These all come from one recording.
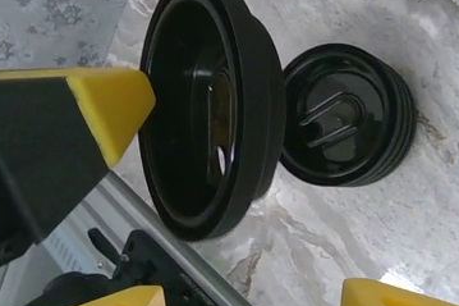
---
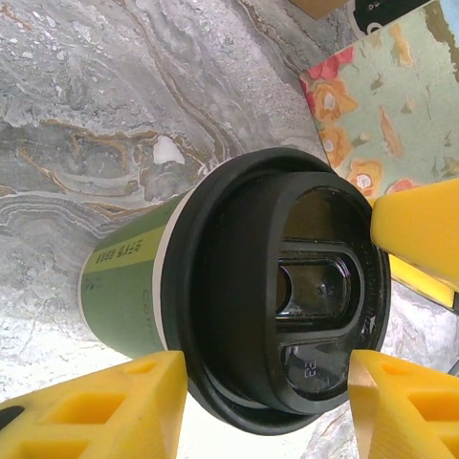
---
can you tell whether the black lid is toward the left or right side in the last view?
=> right
